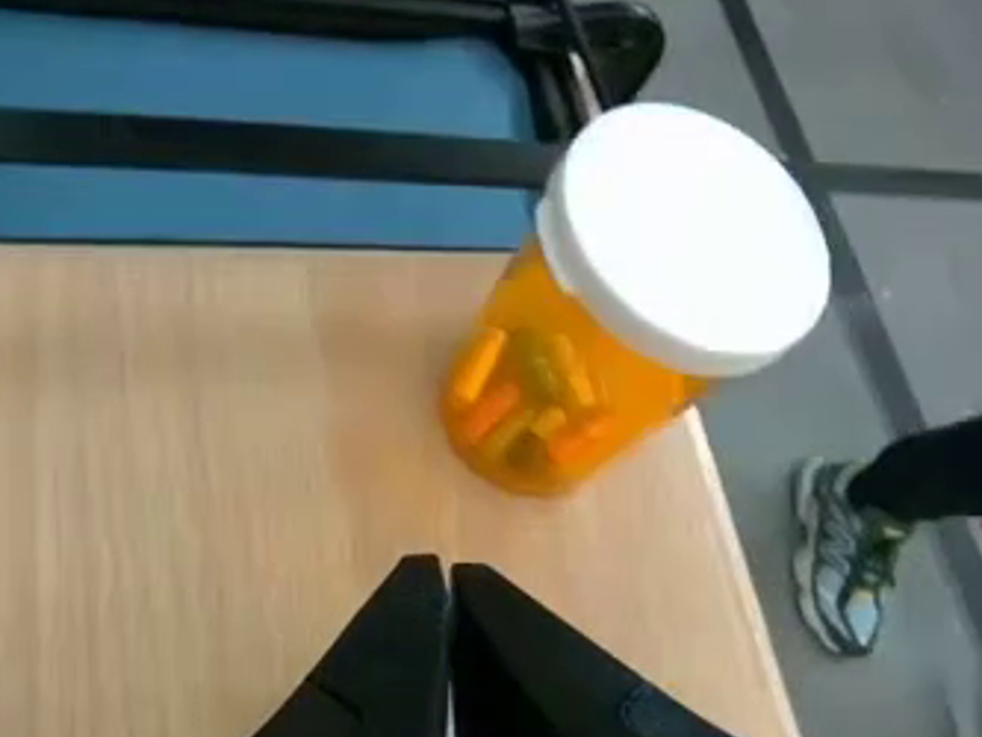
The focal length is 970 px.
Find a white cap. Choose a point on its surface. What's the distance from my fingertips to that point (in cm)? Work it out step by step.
Where the fingertips would meet: pixel (465, 619), depth ~ 10.9 cm
White cap: pixel (676, 219), depth ~ 14.3 cm
Forward = object depth - fingertip depth = 14.3 - 10.9 = 3.4 cm
Right of the fingertips ~ 3.5 cm
Down from the fingertips ~ -5.4 cm
Total distance = sqrt(forward**2 + right**2 + down**2) = sqrt(3.4**2 + 3.5**2 + (-5.4)**2) = 7.3 cm
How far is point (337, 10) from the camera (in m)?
0.431
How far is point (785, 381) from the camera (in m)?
1.583
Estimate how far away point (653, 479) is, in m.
0.204
